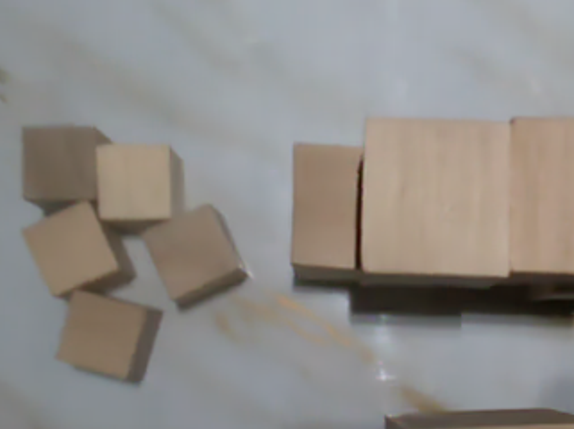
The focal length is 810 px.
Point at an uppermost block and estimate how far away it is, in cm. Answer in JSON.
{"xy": [58, 147], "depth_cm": 32.6}
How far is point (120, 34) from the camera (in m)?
0.357
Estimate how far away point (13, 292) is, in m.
0.352
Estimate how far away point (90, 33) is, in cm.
35.6
